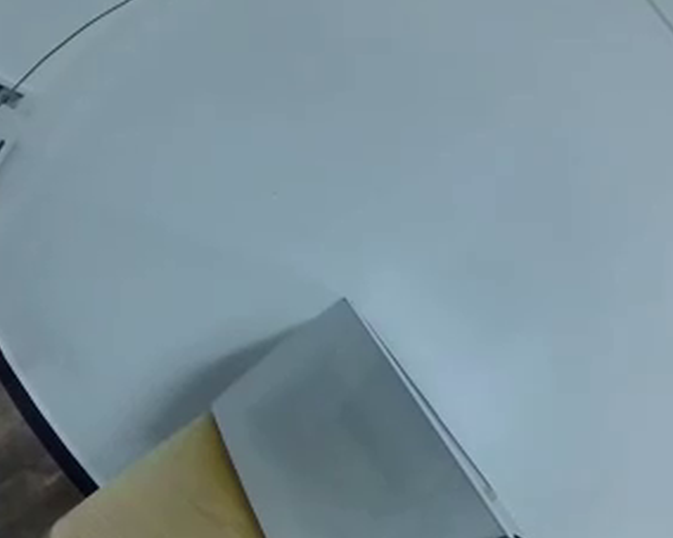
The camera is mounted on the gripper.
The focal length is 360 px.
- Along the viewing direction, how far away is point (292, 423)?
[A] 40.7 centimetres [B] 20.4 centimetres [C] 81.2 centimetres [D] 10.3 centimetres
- A
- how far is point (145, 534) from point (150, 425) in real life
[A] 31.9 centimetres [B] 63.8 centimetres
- B
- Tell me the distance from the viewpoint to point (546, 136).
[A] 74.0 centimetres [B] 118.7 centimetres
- A
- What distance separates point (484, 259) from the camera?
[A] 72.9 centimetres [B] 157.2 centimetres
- A
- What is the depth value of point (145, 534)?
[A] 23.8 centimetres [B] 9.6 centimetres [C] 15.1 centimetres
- A
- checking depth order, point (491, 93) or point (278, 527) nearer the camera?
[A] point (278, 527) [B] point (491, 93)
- A
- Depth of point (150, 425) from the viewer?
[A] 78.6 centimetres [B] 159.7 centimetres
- A
